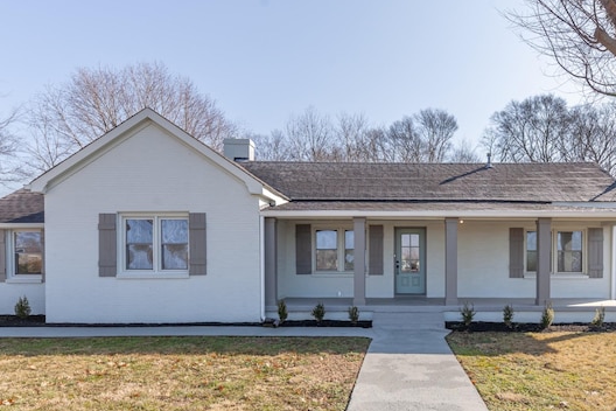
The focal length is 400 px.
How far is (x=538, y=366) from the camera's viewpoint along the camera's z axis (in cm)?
625

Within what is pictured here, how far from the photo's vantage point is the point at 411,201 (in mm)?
11494

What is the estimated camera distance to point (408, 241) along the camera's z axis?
11.4 metres

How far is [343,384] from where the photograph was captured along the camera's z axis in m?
5.41

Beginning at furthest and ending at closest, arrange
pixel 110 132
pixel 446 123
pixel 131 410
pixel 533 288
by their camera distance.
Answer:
pixel 446 123
pixel 533 288
pixel 110 132
pixel 131 410

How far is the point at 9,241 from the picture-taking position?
10.6 metres

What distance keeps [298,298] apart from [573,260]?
7783 mm

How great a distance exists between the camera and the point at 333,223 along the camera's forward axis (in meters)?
11.3

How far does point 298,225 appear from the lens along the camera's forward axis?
11.4 m

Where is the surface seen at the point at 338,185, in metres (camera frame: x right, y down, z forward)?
(0.96, -0.63, 12.57)

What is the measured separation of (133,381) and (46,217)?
227 inches

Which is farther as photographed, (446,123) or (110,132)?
(446,123)

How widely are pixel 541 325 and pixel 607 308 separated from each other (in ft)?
5.74

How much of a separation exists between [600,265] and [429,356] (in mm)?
7411

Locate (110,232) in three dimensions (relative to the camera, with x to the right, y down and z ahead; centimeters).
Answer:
(-459, 64, 935)

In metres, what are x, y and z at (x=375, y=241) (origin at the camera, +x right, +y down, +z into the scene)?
(1.87, 0.99, 11.22)

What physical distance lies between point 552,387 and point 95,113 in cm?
2778

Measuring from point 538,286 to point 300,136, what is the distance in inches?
1007

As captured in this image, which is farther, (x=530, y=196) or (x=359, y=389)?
(x=530, y=196)

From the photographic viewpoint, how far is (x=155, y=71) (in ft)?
93.0

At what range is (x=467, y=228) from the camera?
1128 cm

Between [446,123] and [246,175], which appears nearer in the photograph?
[246,175]

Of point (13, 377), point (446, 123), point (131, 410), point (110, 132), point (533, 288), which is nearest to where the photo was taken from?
point (131, 410)
